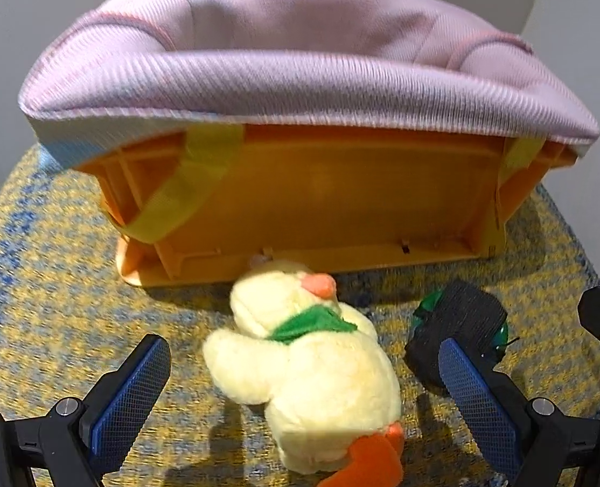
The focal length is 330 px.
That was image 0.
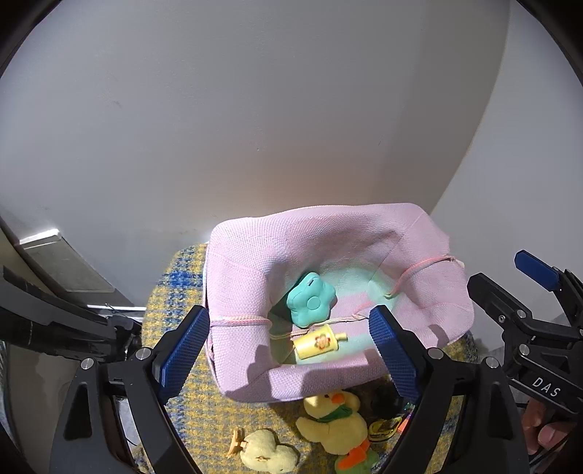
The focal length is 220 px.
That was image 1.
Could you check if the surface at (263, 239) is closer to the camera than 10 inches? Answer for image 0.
yes
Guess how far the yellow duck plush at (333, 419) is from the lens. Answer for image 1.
Close to 7.9 inches.
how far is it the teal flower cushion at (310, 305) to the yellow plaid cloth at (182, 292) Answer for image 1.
approx 8.5 inches
